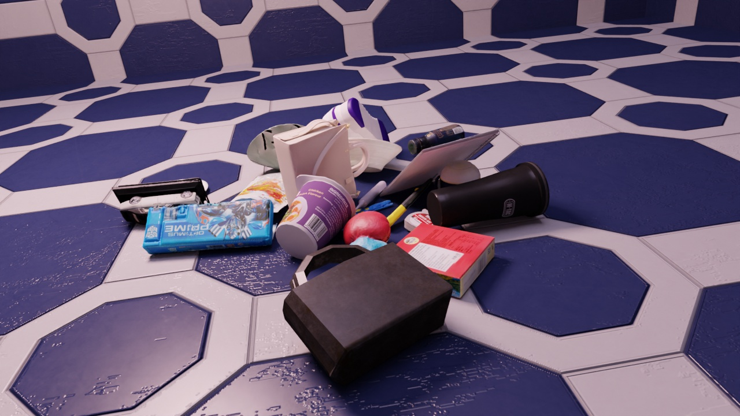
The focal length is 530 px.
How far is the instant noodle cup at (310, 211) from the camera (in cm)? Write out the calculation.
Opposite edges: (332, 179), (300, 259)
Actual span ~ 15.9 cm
Span in the image = sqrt((332 - 300)**2 + (259 - 179)**2) = 86 px
Depth = focal length * actual span / span in the image = 530 * 15.9 / 86 = 98.0 cm
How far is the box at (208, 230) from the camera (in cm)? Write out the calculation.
Opposite edges: (144, 230), (273, 220)
Actual span ~ 25.4 cm
Span in the image = sqrt((273 - 144)**2 + (230 - 220)**2) = 129 px
Depth = focal length * actual span / span in the image = 530 * 25.4 / 129 = 104.4 cm
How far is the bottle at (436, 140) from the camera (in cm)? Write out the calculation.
Opposite edges: (408, 148), (463, 128)
Actual span ~ 15.3 cm
Span in the image = sqrt((463 - 408)**2 + (148 - 128)**2) = 59 px
Depth = focal length * actual span / span in the image = 530 * 15.3 / 59 = 137.4 cm
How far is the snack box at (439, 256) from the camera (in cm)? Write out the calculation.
Opposite edges: (414, 228), (473, 282)
Actual span ~ 13.4 cm
Span in the image = sqrt((473 - 414)**2 + (282 - 228)**2) = 80 px
Depth = focal length * actual span / span in the image = 530 * 13.4 / 80 = 88.8 cm
